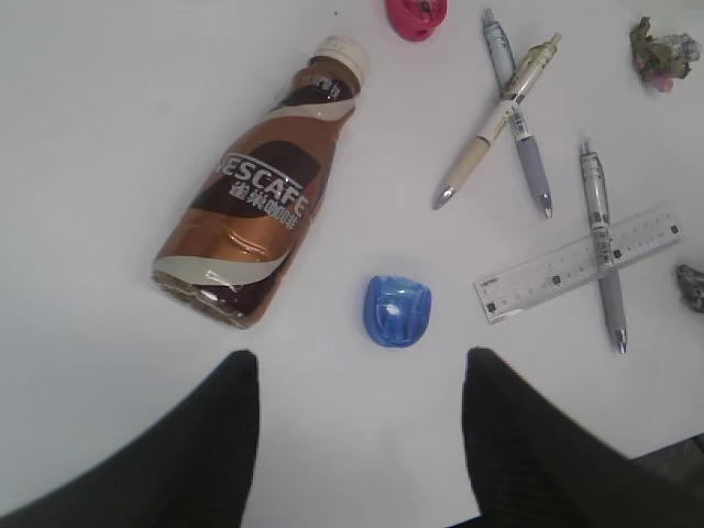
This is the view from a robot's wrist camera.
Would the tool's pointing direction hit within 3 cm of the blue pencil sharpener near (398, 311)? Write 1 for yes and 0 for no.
0
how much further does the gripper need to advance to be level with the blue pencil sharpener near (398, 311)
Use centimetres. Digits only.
17.0
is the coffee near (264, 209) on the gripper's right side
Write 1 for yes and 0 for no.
0
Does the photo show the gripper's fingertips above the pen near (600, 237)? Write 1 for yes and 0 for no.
0
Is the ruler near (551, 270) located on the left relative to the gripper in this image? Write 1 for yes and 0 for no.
0
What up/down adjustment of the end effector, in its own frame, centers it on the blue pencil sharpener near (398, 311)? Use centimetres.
7.1 down
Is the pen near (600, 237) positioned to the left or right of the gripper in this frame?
right
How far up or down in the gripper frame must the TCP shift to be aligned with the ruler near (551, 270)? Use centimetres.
7.2 down
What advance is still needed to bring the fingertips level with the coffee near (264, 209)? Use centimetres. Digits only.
13.9
